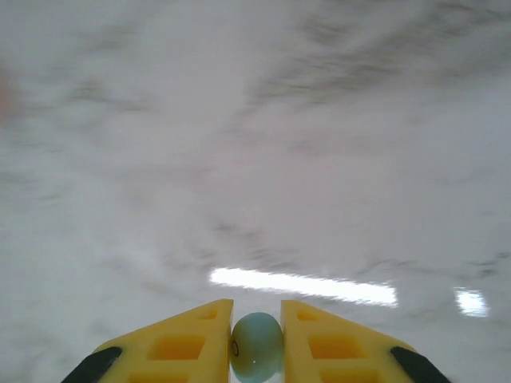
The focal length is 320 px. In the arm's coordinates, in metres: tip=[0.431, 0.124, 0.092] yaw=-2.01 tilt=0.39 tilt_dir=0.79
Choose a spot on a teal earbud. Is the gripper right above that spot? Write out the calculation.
Teal earbud: at (255, 345)
Where the gripper would land: (256, 313)
Gap right in the image ≈ 0.006 m
Gap up in the image ≈ 0.002 m
Image right, in the arm's axes = (cos(yaw), sin(yaw)) = (cos(-2.01), sin(-2.01)) = (-0.425, -0.905)
Image up, in the arm's axes = (-sin(yaw), cos(yaw)) = (0.905, -0.425)
Move = gap right × image right + gap up × image up = 0.006 × (-0.425, -0.905) + 0.002 × (0.905, -0.425) = (-0.001, -0.006) m
New position = tip + move = (0.431, 0.124) + (-0.001, -0.006) = (0.430, 0.118) m
Distance to move = √((-0.001)² + (-0.006)²) = 0.006 m
Lined up (within 0.02 m)? 0.006 < 0.02, so yes
